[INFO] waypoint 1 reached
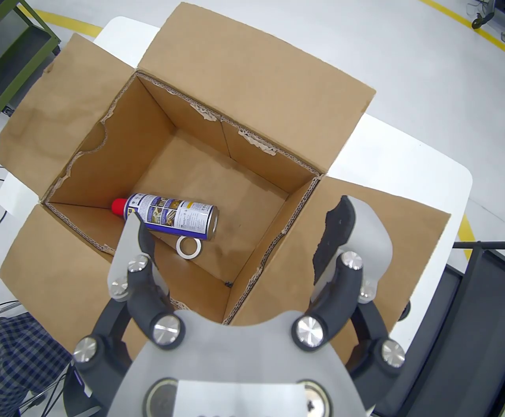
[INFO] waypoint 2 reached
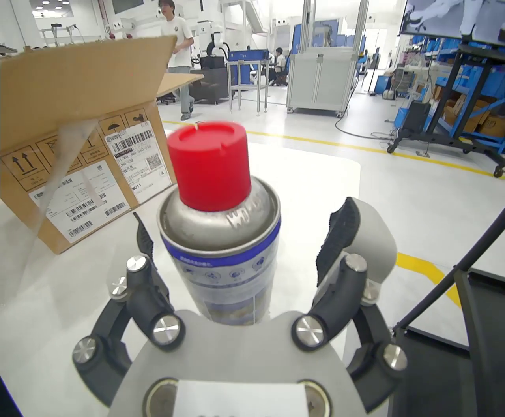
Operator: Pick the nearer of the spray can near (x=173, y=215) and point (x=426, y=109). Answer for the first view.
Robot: the spray can near (x=173, y=215)
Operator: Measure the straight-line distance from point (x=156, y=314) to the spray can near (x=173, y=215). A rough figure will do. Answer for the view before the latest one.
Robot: 28 cm
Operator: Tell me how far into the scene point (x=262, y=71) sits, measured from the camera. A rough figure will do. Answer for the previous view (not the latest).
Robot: 24 cm
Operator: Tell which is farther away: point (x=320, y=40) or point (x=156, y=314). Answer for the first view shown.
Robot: point (x=320, y=40)
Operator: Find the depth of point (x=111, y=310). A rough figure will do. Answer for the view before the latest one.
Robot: 8 cm
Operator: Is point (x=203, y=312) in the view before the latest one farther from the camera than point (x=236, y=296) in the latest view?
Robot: yep
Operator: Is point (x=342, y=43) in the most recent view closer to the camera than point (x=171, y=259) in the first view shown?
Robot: nope
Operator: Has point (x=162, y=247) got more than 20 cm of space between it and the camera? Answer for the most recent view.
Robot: yep
